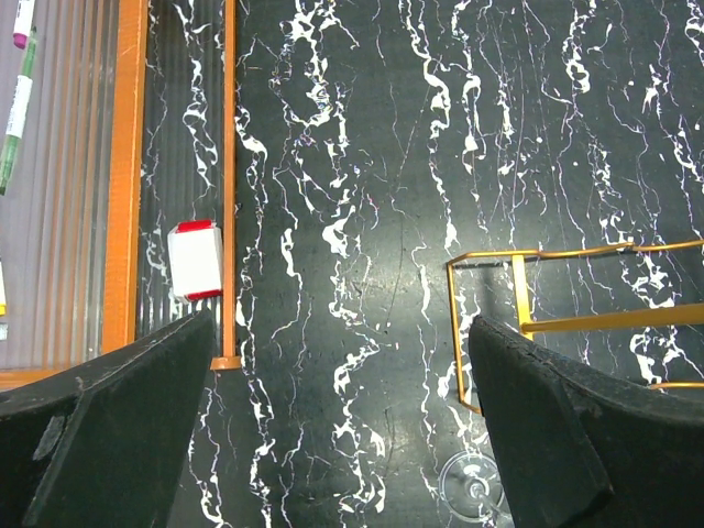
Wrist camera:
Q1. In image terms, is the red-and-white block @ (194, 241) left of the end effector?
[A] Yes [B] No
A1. A

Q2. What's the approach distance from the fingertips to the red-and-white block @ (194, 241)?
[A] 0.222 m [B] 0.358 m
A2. A

